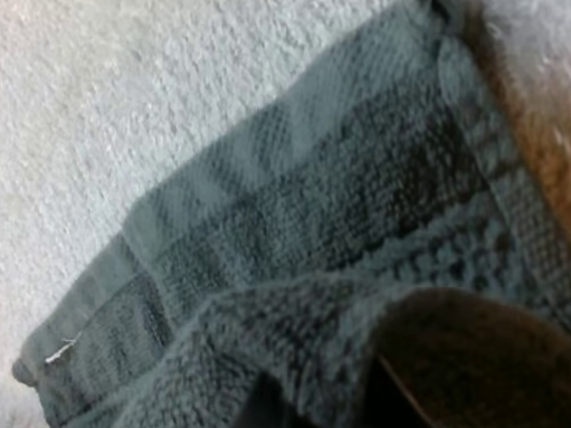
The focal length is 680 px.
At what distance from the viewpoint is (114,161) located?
0.225 m

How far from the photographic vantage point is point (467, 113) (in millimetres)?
131

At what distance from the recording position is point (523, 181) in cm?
12.8

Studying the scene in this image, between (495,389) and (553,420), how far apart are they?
12 mm

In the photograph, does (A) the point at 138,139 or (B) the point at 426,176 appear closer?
(B) the point at 426,176

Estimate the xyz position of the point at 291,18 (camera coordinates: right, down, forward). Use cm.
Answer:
(0.1, -4.5, 16.0)

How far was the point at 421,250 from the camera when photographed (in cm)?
14.4

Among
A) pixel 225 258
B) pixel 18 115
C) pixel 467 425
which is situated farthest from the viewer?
pixel 18 115

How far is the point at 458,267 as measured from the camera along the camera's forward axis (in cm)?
13.8

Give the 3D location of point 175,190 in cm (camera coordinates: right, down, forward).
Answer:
(-3.2, -0.7, 20.1)

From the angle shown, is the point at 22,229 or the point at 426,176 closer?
the point at 426,176

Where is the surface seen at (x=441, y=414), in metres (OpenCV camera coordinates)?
(0.028, 0.035, 0.118)

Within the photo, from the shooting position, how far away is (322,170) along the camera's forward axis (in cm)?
15.6

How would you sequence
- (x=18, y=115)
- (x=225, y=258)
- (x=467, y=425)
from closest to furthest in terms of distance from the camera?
1. (x=467, y=425)
2. (x=225, y=258)
3. (x=18, y=115)

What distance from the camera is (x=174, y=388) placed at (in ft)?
0.433

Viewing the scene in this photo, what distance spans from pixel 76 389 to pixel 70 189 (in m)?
0.096

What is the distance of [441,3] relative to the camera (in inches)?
5.28

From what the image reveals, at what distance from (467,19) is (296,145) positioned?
4.9 centimetres

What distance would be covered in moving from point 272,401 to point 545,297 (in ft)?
0.202

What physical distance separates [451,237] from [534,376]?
3.2 centimetres

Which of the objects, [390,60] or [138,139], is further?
[138,139]

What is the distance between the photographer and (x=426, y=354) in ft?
0.386

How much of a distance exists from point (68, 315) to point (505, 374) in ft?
0.667
